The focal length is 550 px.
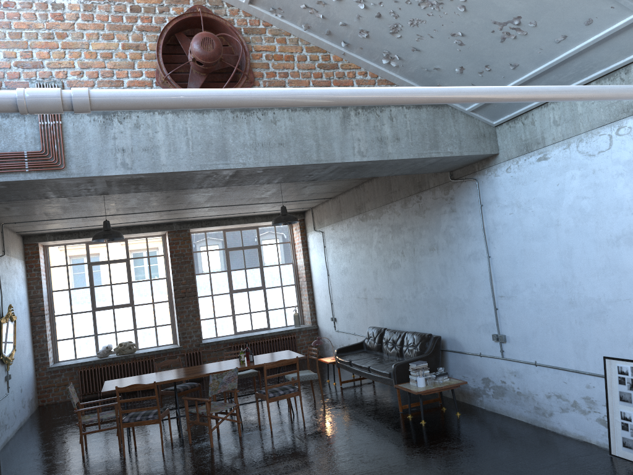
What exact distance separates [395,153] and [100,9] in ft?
11.6

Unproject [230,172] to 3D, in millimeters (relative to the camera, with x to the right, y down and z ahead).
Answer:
(-948, -715, 6069)

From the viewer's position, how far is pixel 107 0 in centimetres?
572

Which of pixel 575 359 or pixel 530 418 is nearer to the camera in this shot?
pixel 575 359

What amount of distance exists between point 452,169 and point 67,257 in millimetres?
10108

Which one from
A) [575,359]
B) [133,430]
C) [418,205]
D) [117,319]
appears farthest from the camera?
[117,319]

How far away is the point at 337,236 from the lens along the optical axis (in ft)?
41.3

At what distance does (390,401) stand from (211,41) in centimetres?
613

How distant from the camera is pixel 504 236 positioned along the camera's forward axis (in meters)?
7.02

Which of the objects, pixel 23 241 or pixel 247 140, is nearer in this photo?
pixel 247 140

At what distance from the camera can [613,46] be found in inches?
195

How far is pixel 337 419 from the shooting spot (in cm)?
823

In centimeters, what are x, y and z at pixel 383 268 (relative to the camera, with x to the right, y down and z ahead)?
(128, 58, 1047)

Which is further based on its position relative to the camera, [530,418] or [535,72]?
[530,418]

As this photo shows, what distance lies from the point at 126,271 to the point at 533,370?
10.5 metres

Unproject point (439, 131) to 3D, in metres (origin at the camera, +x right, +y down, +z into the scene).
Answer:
(1.50, -1.30, 6.71)

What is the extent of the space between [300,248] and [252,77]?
9.10 m

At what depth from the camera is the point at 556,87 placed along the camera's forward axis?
3261mm

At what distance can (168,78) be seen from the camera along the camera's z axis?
579cm

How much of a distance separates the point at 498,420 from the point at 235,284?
902 centimetres

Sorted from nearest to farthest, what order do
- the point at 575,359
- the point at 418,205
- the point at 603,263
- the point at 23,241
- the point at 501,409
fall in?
the point at 603,263 → the point at 575,359 → the point at 501,409 → the point at 418,205 → the point at 23,241

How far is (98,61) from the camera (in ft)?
18.5

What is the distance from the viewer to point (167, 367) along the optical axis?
43.9ft
